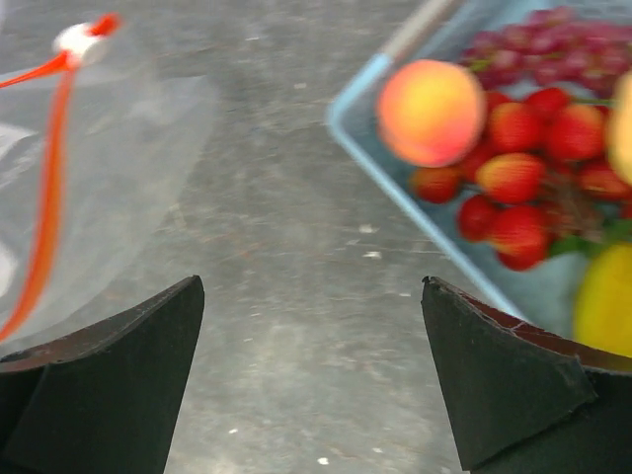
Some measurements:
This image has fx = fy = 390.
- Is the left half of the image free of the yellow pear-shaped toy fruit at column 602, row 323?
- yes
- To push the yellow pear-shaped toy fruit at column 602, row 323 away from the gripper, which side of it should your hand go on, left or right, as seen from the camera?
- left
